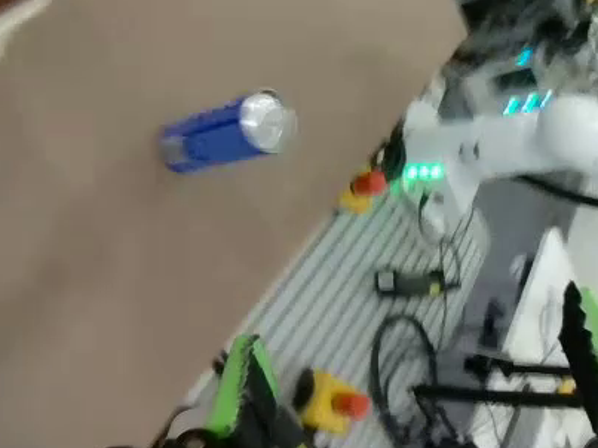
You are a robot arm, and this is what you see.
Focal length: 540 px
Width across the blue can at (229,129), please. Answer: 4.6 centimetres
